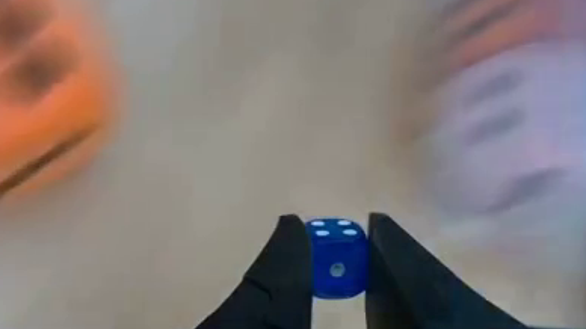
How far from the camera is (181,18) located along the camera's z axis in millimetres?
285

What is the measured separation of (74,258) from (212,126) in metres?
0.101

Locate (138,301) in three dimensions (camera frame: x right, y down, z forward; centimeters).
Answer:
(-7.7, 6.7, 23.9)

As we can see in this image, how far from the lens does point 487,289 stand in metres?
0.344

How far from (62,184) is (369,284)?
0.203m

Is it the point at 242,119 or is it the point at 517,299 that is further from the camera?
the point at 517,299

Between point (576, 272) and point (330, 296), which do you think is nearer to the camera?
point (330, 296)

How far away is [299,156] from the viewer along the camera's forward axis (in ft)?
0.985

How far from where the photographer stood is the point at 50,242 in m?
0.227

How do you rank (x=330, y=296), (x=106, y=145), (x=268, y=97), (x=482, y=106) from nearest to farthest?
(x=330, y=296), (x=106, y=145), (x=268, y=97), (x=482, y=106)

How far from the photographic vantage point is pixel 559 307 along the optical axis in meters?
0.373

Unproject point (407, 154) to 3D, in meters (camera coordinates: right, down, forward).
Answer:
(0.078, -0.007, 0.340)

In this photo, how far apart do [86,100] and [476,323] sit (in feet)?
0.535

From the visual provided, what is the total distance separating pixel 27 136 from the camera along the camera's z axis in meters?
0.172

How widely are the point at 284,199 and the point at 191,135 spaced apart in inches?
2.61

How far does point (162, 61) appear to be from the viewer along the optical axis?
27.4 centimetres

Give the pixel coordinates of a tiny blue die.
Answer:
(336, 257)

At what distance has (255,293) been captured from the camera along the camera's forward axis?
0.071 meters
